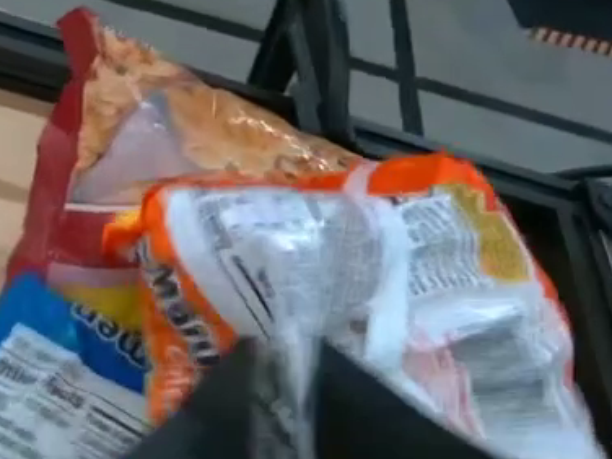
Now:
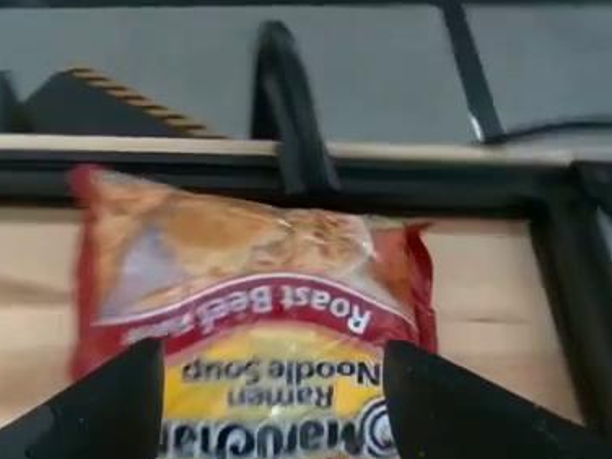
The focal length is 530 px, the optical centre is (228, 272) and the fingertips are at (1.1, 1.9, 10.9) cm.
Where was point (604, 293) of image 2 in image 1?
[605, 307]
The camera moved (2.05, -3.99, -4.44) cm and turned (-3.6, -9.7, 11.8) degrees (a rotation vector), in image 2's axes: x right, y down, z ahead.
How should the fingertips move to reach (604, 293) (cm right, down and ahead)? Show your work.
Match in image 1: (605, 307)
Lens distortion: small
With the camera's turn undone = (605, 307) rotated by (3.6, 9.7, -11.8) degrees = (756, 176)
Disparity in x = 756 − 604 = 152 px
Pixels from centre = 756 − 228 = 528 px
Depth = (focal length × move right − pixels from centre × move ahead) ÷ disparity = (530 × 2.05 − 528 × (-4.44)) ÷ 152 = (1086.5 − (-2344.32)) ÷ 152 = 3430.82 ÷ 152 = 22.6 cm
Right of the camera ≈ 16.2 cm
Down from the camera ≈ 0.9 cm
From the fingertips = (right, down, depth) − fingertips = (16.2, 0.9, 22.6) − (1.1, 1.9, 10.9) = (15.1, -1.0, 11.7) cm
Between the fingers? no
